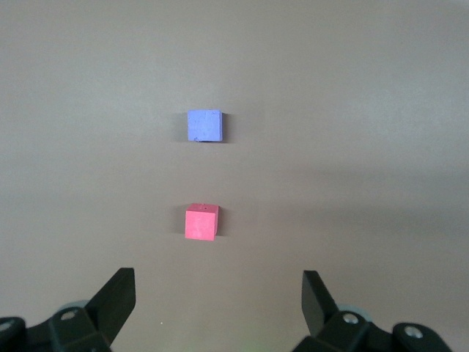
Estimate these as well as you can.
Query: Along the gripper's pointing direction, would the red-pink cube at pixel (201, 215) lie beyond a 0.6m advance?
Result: nope
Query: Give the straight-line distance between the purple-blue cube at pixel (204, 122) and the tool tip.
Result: approx. 0.420m
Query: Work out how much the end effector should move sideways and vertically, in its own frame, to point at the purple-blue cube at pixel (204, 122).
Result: 0.053m left, then 0.136m up
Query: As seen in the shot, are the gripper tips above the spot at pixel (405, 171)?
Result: nope
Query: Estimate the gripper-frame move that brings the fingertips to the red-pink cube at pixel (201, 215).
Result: 0.063m left, then 0.048m down, then 0.408m forward
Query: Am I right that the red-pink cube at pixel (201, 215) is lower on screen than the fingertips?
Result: nope
